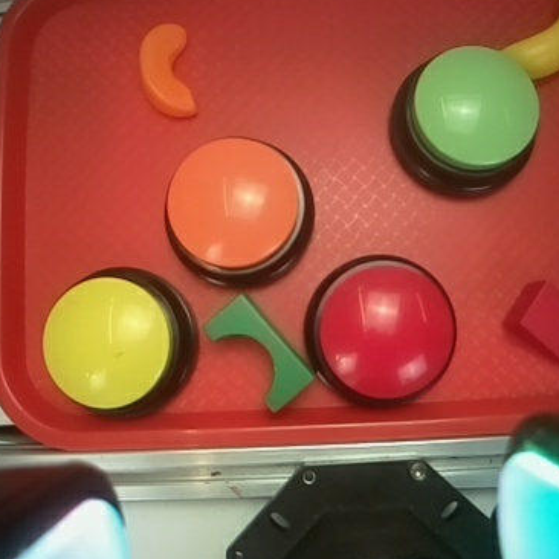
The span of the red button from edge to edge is eight centimetres.
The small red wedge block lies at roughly twenty-nine centimetres from the camera.
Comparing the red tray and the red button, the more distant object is the red tray.
